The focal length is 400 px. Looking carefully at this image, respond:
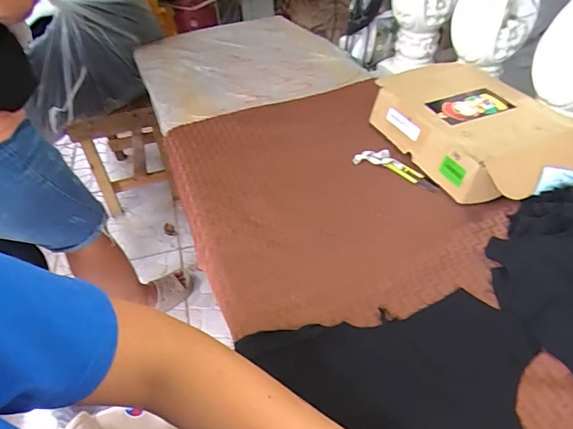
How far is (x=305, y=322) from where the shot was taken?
476mm

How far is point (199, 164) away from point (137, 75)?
22.63 inches

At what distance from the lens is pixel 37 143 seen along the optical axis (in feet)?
2.635

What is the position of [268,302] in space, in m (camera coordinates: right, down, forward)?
(-0.022, 0.108, 0.498)

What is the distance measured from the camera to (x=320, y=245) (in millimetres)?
563

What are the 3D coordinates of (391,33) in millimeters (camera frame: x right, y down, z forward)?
(263, -453, 1006)

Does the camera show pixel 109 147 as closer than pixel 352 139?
No

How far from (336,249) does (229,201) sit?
193 millimetres

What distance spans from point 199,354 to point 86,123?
116.1 cm

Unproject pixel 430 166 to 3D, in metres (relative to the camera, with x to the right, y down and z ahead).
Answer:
(0.228, -0.076, 0.633)

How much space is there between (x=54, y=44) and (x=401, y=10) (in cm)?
88.1

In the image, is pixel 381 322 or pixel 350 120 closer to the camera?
pixel 381 322

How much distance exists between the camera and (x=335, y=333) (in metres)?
0.467

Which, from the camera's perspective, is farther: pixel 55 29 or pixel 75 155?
pixel 75 155

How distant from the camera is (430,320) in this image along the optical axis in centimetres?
48.7

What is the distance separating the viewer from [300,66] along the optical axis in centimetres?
107.6

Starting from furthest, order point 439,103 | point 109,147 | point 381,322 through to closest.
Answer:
point 109,147, point 439,103, point 381,322

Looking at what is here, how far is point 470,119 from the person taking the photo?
649 mm

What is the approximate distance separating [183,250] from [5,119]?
789 mm

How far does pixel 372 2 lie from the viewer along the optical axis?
0.942 metres

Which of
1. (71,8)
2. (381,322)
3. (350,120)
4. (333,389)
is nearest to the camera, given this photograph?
(333,389)

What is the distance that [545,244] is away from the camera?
50.9 cm

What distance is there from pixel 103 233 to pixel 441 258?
2.516 ft
